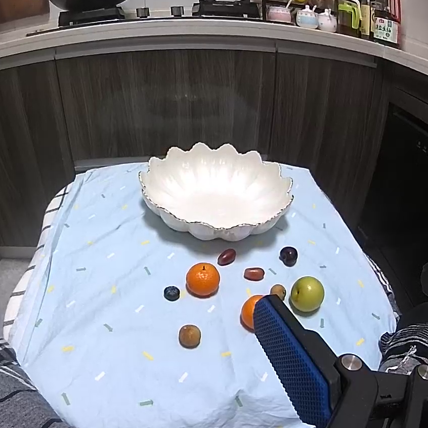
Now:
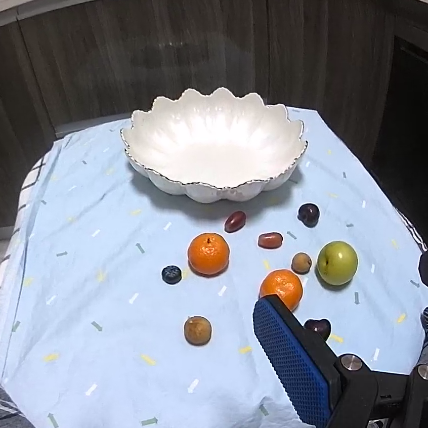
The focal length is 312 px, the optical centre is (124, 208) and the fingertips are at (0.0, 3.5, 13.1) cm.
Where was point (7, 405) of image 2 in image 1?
[28, 383]
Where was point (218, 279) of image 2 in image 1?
[209, 299]
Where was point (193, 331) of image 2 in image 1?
[186, 335]
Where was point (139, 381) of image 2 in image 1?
[139, 372]
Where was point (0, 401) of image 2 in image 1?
[23, 378]
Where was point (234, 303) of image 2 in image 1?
[220, 319]
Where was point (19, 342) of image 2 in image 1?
[40, 335]
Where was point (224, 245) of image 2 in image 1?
[216, 273]
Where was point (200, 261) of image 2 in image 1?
[195, 284]
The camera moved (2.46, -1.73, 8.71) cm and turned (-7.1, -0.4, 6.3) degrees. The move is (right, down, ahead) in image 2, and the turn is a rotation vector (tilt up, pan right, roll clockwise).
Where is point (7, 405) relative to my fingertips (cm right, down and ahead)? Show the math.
In image 1: (28, 383)
Lens distortion: too large to triangulate
Depth ≈ 23.8 cm
Right of the camera ≈ -11.2 cm
Down from the camera ≈ 18.8 cm
Offset = (right, down, depth) − fingertips = (-11.2, 18.8, 23.8) − (0.0, 3.5, 13.1) = (-11.2, 15.3, 10.7) cm
Between the fingers? no
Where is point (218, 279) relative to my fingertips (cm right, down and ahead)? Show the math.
In image 1: (209, 299)
Lens distortion: too large to triangulate
Depth ≈ 33.2 cm
Right of the camera ≈ 10.5 cm
Down from the camera ≈ 7.9 cm
Offset = (right, down, depth) − fingertips = (10.5, 7.9, 33.2) − (0.0, 3.5, 13.1) = (10.5, 4.4, 20.1) cm
Between the fingers? no
